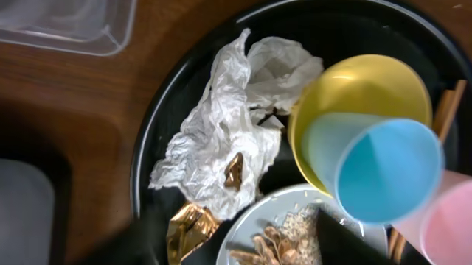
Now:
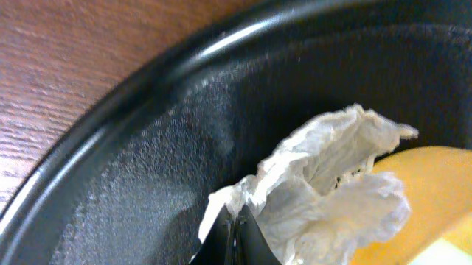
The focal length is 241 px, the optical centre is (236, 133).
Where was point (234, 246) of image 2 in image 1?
on the gripper
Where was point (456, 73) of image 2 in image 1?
[349, 36]
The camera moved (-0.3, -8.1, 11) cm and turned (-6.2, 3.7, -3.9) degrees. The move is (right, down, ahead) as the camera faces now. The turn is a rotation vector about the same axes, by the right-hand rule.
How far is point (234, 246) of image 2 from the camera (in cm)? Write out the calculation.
Same point in image 1: it moves with the camera, so can't triangulate
Depth ≈ 6.5 cm
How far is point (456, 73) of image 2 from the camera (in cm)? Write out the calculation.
Same point in image 1: (349, 36)
Lens distortion: small
Corrected for the turn = (349, 36) rotated by (6.2, -3.7, 3.9) degrees = (343, 15)
Disparity in x = 343 - 456 = -113 px
Pixels from centre = 343 - 236 = 107 px
Depth = (focal length × move right - pixels from centre × move ahead) / disparity = (241 × (-0.3) - 107 × 11) / (-113) = (-72.3 - 1177) / (-113) = -1249.3 / (-113) = 11.1 cm
